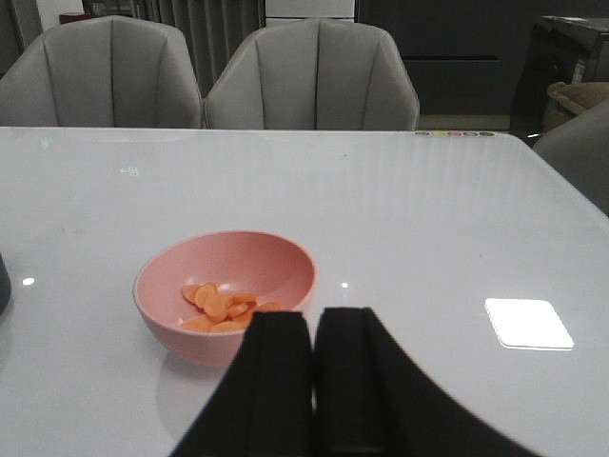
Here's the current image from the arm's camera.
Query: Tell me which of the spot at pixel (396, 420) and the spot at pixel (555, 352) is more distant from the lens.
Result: The spot at pixel (555, 352).
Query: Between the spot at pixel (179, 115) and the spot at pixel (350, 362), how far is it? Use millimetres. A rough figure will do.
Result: 995 millimeters.
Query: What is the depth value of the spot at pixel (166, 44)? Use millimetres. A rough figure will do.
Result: 1047 millimeters.
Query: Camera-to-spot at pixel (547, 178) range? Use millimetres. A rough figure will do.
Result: 628 millimeters.
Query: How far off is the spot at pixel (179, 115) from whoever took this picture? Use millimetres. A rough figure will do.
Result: 1019 millimeters.
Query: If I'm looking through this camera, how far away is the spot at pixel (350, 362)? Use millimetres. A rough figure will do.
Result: 102 millimeters.
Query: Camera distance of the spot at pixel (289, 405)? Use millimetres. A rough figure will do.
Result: 85 millimeters.
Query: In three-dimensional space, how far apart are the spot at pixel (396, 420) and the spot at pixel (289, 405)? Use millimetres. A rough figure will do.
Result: 19 millimeters.
